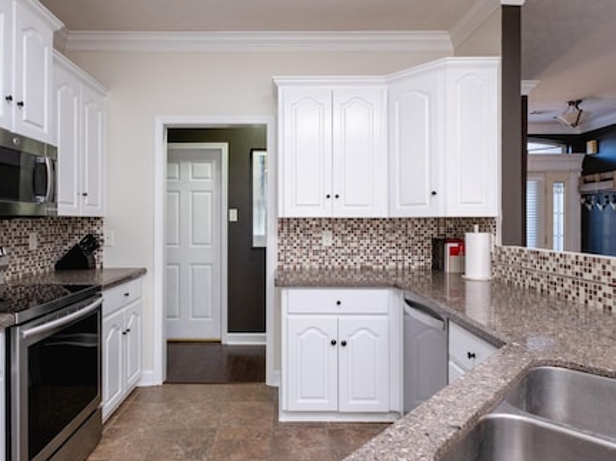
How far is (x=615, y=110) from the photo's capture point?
6075 millimetres

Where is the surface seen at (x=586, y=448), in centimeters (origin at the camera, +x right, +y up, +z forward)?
(47, -37, 78)

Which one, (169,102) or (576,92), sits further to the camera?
(576,92)

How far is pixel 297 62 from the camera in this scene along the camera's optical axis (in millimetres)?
3325

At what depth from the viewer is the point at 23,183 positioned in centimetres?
199

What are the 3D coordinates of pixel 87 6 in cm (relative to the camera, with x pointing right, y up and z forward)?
(-143, 146, 280)

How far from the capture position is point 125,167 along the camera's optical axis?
3.27 metres

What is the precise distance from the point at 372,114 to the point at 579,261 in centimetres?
154

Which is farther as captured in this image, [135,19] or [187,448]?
[135,19]

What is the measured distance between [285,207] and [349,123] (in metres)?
0.70

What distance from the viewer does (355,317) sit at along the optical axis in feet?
8.74

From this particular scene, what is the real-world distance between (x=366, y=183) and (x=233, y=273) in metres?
2.10

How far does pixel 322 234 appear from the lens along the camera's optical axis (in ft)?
10.8

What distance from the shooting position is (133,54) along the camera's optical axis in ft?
10.7

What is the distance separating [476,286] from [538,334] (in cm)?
111

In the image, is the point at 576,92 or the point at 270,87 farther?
the point at 576,92

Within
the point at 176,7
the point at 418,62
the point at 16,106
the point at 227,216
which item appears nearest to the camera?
the point at 16,106

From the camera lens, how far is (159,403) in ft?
9.65

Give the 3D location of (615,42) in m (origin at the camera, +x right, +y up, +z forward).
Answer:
(2.45, 1.51, 3.75)

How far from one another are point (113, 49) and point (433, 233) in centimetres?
276

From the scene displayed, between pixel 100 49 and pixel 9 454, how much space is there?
281 centimetres

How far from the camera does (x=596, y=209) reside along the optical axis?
6471mm

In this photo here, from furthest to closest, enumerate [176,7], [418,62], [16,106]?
[418,62] > [176,7] > [16,106]
